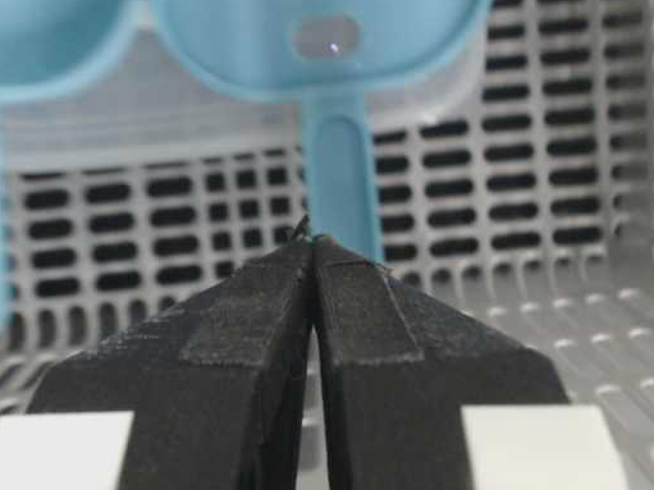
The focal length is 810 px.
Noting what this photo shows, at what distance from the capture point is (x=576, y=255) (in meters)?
0.381

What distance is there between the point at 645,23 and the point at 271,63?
0.172m

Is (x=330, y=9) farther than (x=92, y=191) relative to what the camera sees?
No

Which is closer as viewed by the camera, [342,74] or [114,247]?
[342,74]

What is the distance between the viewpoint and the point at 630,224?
14.93 inches

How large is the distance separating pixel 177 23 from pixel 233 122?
0.042 m

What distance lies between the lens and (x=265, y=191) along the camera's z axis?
0.376 m

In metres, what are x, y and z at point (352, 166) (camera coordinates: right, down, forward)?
(0.009, -0.029, 0.298)

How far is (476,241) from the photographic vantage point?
1.261 feet

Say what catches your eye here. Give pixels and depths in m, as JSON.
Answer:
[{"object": "brush", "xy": [319, 35], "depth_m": 0.292}]

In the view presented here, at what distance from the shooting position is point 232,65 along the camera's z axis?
0.294m

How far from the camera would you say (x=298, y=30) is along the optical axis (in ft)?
0.959

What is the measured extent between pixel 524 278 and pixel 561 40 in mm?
111

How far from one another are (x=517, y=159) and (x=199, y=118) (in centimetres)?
15.5

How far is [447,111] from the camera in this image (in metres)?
0.302

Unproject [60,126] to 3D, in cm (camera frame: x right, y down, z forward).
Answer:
(-10.3, -4.6, 31.3)

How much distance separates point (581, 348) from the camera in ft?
1.081
